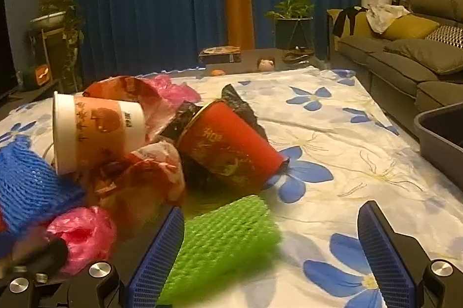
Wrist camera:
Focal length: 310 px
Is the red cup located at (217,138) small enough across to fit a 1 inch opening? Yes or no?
No.
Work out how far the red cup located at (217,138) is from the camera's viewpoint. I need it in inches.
Approx. 10.0 inches.
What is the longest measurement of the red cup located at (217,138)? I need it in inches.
Approx. 3.2 inches.
